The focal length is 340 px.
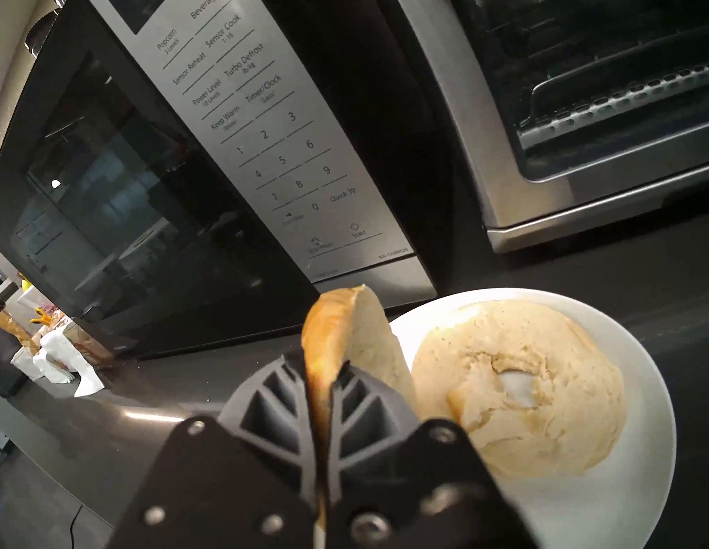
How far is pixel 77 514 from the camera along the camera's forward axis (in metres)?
1.61

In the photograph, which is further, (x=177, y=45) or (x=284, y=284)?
(x=284, y=284)

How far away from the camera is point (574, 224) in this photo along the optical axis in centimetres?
18.9

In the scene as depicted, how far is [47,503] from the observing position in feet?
5.99

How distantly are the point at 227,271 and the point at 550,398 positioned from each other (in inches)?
9.43

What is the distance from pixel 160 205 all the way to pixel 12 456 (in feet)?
16.22

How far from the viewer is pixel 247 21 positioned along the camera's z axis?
14.4 cm

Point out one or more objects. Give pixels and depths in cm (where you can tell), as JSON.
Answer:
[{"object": "white plate", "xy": [600, 509], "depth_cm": 11.4}, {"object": "wire rack", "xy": [648, 100]}]

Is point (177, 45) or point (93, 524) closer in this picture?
point (177, 45)

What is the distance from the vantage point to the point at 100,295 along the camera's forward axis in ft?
1.18

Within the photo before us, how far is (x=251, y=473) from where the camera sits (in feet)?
0.20

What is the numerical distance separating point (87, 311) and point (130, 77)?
0.36 meters

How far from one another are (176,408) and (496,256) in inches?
13.57

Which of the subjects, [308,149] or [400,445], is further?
[308,149]

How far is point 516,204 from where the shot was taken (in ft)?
0.61

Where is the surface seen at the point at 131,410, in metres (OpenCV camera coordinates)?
(-0.278, 0.174, 0.379)

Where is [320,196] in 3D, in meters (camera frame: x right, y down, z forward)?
(-0.020, -0.048, 0.204)

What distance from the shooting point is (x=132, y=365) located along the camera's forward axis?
0.48 m
